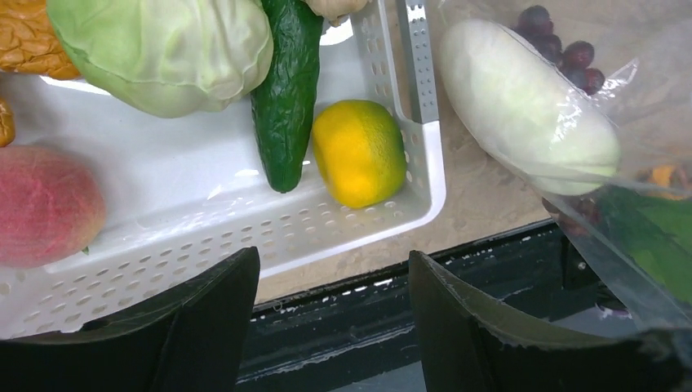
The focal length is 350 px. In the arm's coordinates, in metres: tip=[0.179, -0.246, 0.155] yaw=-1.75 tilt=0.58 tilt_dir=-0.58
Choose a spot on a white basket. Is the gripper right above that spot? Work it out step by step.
White basket: at (195, 207)
Where the gripper would land: (299, 183)
Error right in the image: about -0.077 m
Error up in the image: about -0.022 m
Image right, in the arm's axes = (cos(yaw), sin(yaw)) = (cos(-1.75), sin(-1.75)) = (-0.178, -0.984)
Image up, in the arm's axes = (-sin(yaw), cos(yaw)) = (0.984, -0.178)
Move = error right * image right + error up * image up = -0.077 * (-0.178, -0.984) + (-0.022) * (0.984, -0.178) = (-0.008, 0.080) m
New position = tip + move = (0.179, -0.246) + (-0.008, 0.080) = (0.171, -0.166) m
Distance to move = sqrt((-0.008)^2 + 0.080^2) = 0.080 m
Lined up (within 0.02 m)? 0.080 >= 0.02, so no
